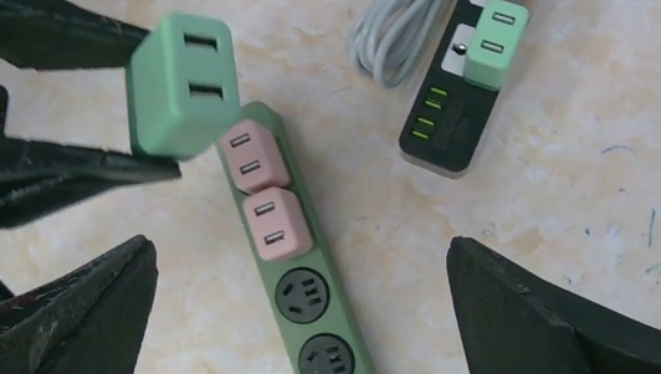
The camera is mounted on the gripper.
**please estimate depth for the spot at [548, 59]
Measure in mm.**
373 mm.

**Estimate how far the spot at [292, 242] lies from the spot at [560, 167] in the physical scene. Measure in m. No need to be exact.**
0.19 m.

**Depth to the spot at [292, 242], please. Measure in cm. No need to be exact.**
31 cm.

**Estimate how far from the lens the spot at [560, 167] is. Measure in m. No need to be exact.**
0.36 m.

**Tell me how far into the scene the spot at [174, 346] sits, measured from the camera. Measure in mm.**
399 mm.

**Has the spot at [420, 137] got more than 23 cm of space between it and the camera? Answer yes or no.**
Yes.

